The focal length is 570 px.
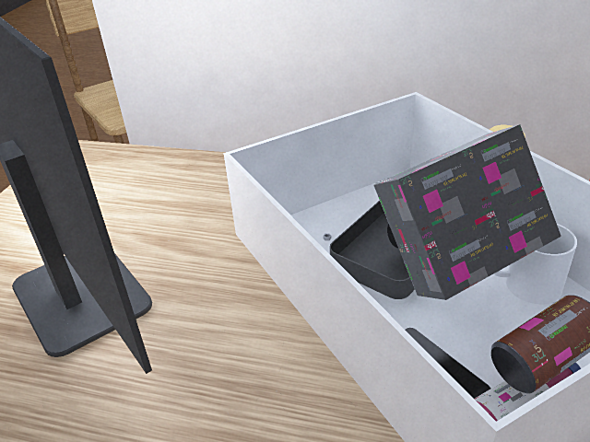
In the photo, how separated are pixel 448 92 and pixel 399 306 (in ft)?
2.243

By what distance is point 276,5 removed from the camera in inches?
52.31

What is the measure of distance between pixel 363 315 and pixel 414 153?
1.820ft

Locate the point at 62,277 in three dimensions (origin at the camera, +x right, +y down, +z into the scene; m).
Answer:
(-0.352, 0.086, 0.855)

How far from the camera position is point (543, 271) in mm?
812

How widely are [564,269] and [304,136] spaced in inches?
18.20

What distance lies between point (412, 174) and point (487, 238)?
0.424 ft

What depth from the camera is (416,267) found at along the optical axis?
0.713 m

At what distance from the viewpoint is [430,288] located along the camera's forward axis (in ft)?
2.308

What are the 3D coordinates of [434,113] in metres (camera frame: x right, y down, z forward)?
(0.256, -0.197, 1.041)

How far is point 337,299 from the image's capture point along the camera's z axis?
71.8 cm

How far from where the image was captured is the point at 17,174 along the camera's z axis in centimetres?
74.3

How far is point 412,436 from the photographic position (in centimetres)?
66.1

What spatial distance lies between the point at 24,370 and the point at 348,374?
0.460 metres

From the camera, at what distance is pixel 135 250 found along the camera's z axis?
3.325 ft

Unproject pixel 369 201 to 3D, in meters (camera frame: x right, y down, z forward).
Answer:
(0.143, -0.038, 1.088)

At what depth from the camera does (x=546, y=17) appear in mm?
1198
